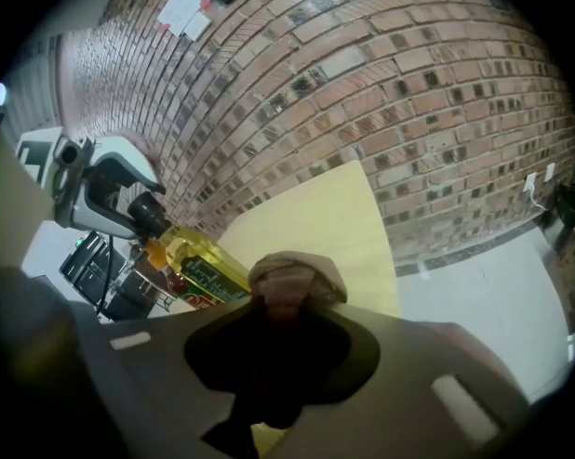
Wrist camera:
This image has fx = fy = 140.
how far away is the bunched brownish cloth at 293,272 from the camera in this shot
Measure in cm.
9.2
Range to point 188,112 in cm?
37.3
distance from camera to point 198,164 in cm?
54.2
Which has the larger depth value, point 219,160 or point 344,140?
point 219,160
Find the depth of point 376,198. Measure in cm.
45.3
